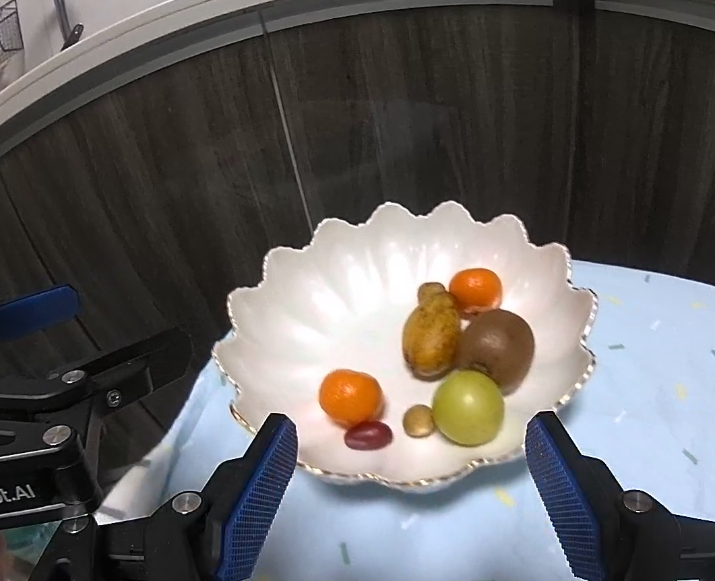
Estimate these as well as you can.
Input: Determine whether the point at column 268, row 193 or the point at column 114, row 433 is closer to the camera. Use a full sentence.
Output: When the point at column 268, row 193 and the point at column 114, row 433 are compared by distance to the camera, the closer is the point at column 268, row 193.
Input: Distance of the point at column 304, row 291 relative to the point at column 268, row 193 in cm? Use a full sentence.
Output: The estimated distance from the point at column 304, row 291 to the point at column 268, row 193 is 20.0 cm.
Input: Tell me how far it is between the point at column 213, row 307 and the point at column 626, row 511. Answer in cm. Use a full sentence.
Output: distance from the point at column 213, row 307 to the point at column 626, row 511 is roughly 60.1 cm
Input: is the point at column 626, row 511 nearer to camera compared to the point at column 455, row 225
Yes or no?
Output: yes
